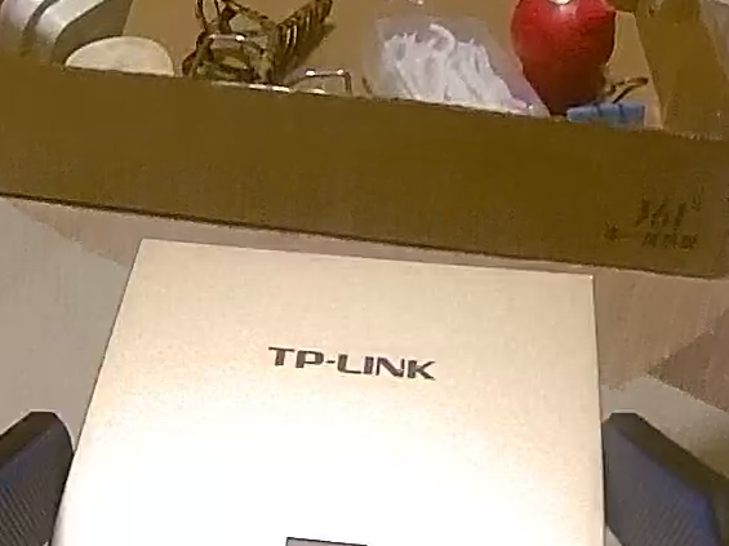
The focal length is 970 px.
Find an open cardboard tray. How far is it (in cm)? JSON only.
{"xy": [234, 164], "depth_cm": 34.0}
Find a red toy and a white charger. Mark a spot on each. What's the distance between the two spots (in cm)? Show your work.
Red toy: at (563, 29), depth ≈ 38.4 cm
White charger: at (59, 3), depth ≈ 37.3 cm
Gap in the image plane ≈ 20.5 cm
Depth gap = 38.4 − 37.3 = 1.1 cm
Distance = √(gap in the image plane² + depth gap²) = √(20.5² + 1.1²) = 20.5 cm
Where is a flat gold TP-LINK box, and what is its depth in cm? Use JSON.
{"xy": [350, 409], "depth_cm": 14.6}
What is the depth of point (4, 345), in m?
0.31
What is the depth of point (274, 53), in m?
0.42
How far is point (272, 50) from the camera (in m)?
0.41
